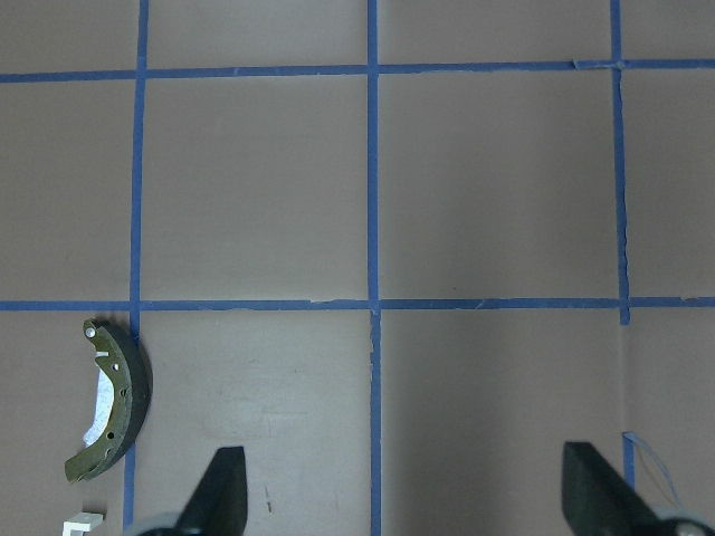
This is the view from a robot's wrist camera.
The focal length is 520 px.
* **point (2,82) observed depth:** 53.8cm.
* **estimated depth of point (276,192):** 52.1cm.
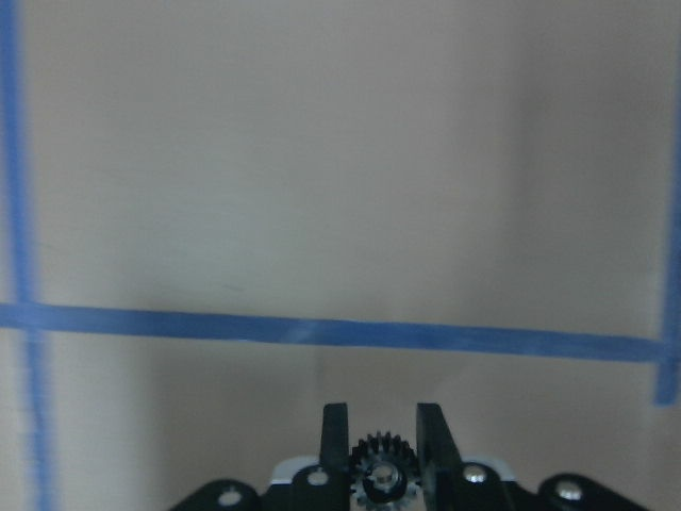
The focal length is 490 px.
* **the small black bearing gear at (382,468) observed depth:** 12.3cm.
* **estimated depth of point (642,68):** 18.0cm.
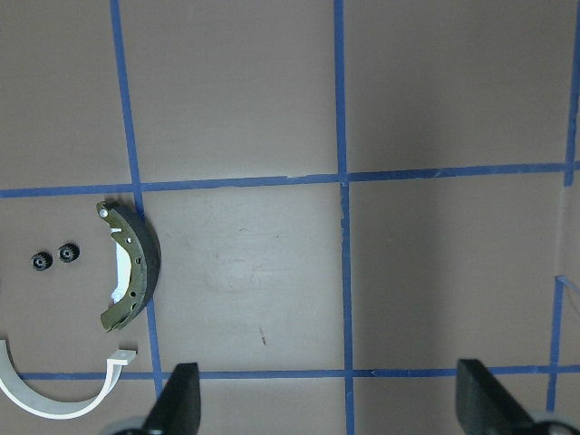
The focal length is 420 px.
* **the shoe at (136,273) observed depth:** 48.8cm.
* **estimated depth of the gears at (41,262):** 51.1cm.
